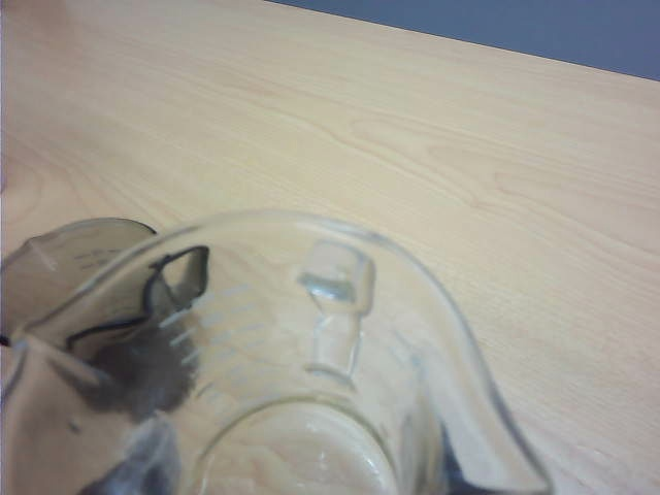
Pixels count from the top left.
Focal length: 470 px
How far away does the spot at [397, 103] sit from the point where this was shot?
36.9 cm.
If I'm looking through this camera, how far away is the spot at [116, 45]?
48.6 cm.
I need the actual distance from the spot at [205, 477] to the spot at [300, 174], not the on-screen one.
18.2 cm.
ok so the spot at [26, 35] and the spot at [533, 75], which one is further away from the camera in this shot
The spot at [26, 35].
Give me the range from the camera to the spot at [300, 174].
29.9 cm.
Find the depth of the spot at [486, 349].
19.8 cm.
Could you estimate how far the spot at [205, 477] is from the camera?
17.8 cm.
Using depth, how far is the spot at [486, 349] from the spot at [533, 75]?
29.1 cm.
